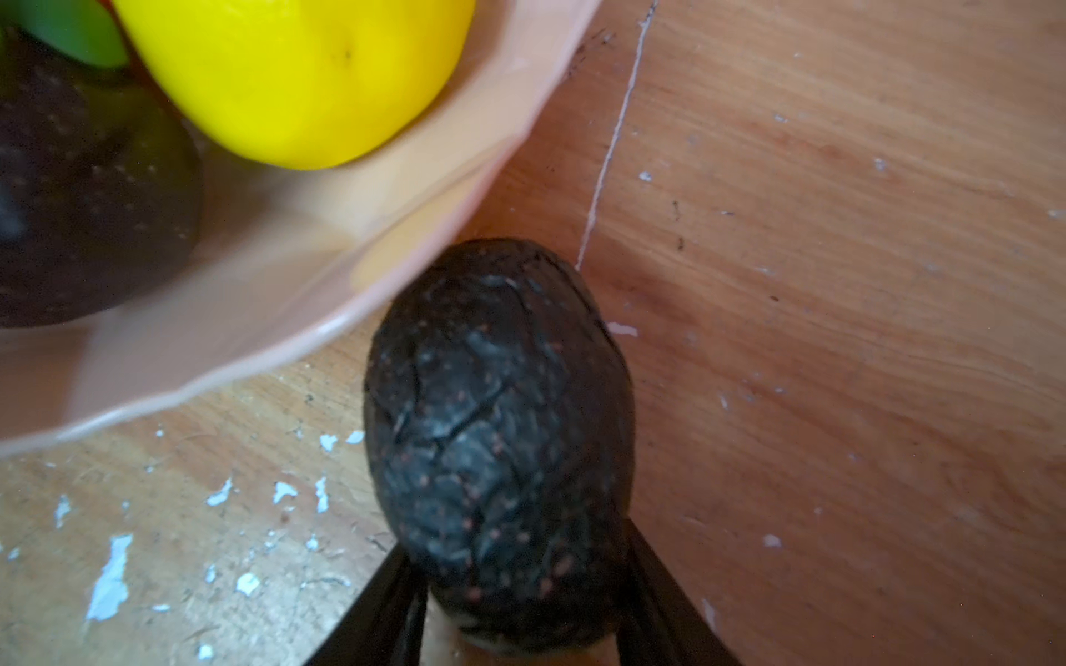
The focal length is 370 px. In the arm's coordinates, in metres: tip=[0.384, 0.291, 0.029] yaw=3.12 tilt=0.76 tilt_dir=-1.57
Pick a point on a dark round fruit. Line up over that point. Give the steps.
Dark round fruit: at (101, 183)
Spot straight below the gripper: (524, 537)
Offset right in the image ≈ -0.084 m
Offset up in the image ≈ 0.067 m
Image right, in the arm's axes = (cos(yaw), sin(yaw)) = (cos(3.12), sin(3.12)) = (-1.000, 0.022)
Image up, in the arm's axes = (-sin(yaw), cos(yaw)) = (-0.022, -1.000)
Move = offset right × image right + offset up × image up = -0.084 × (-1.000, 0.022) + 0.067 × (-0.022, -1.000) = (0.083, -0.069) m
Goal = tip + move = (0.384, 0.291) + (0.083, -0.069) = (0.467, 0.222) m
Distance to move = √(0.083² + (-0.069)²) = 0.108 m
Lined up before the move (within 0.02 m)? 0.108 ≥ 0.02, so no
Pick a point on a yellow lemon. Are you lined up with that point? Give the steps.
Yellow lemon: at (297, 79)
Spot straight below the gripper: (524, 537)
Offset right in the image ≈ -0.049 m
Offset up in the image ≈ 0.090 m
Image right, in the arm's axes = (cos(yaw), sin(yaw)) = (cos(3.12), sin(3.12)) = (-1.000, 0.022)
Image up, in the arm's axes = (-sin(yaw), cos(yaw)) = (-0.022, -1.000)
Move = offset right × image right + offset up × image up = -0.049 × (-1.000, 0.022) + 0.090 × (-0.022, -1.000) = (0.047, -0.091) m
Goal = tip + move = (0.384, 0.291) + (0.047, -0.091) = (0.431, 0.200) m
Distance to move = √(0.047² + (-0.091)²) = 0.102 m
Lined up (within 0.02 m)? 0.102 ≥ 0.02, so no
